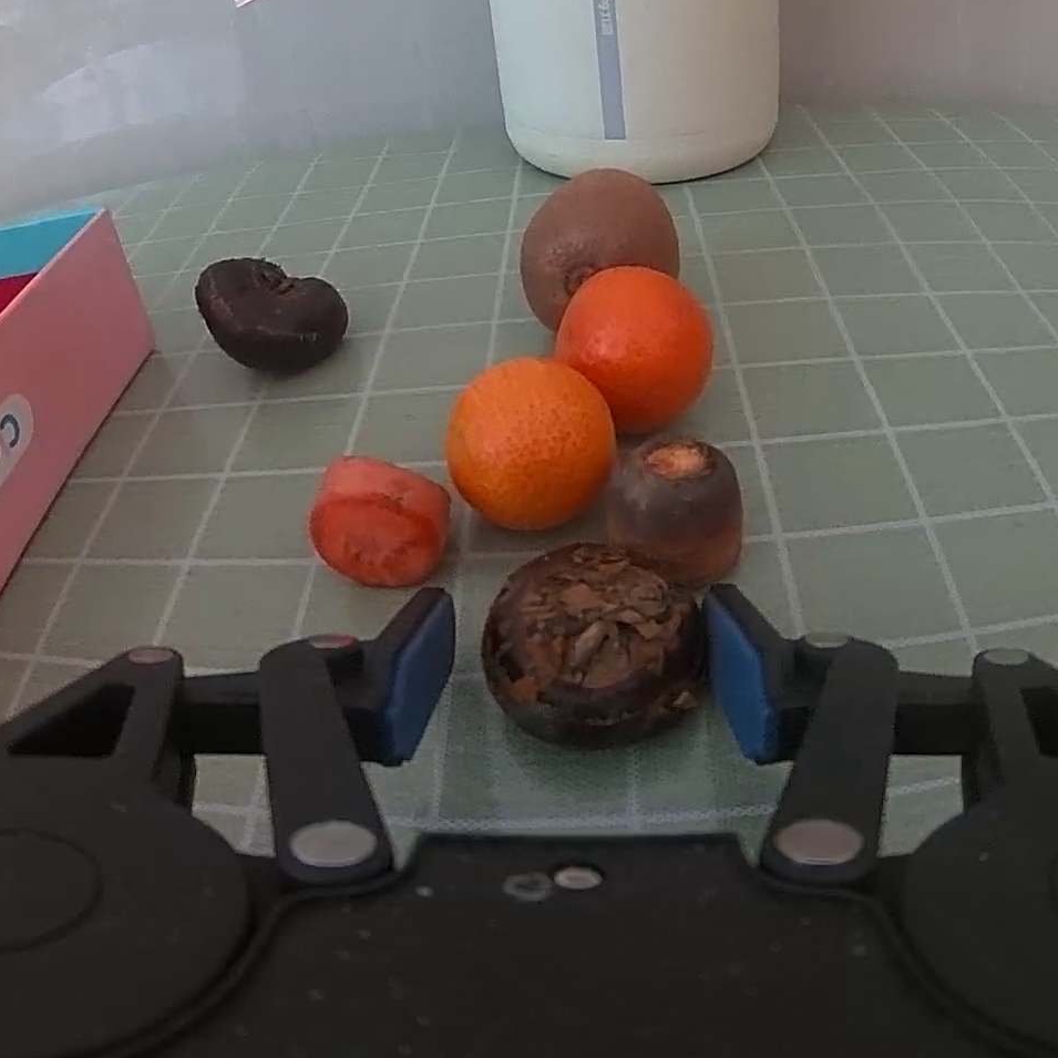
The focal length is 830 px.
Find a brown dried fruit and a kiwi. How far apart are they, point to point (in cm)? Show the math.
Brown dried fruit: at (675, 507), depth: about 16.3 cm
Kiwi: at (607, 217), depth: about 22.5 cm
Offset in the image plane: about 7.4 cm
Depth offset = 22.5 - 16.3 = 6.2 cm
Straight-line distance = sqrt(offset in the image plane^2 + depth offset^2) = sqrt(7.4^2 + 6.2^2) = 9.7 cm
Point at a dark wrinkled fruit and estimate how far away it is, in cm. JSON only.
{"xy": [595, 653], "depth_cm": 13.4}
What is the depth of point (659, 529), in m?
0.163
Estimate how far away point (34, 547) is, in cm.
19.6
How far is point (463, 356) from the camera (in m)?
0.252
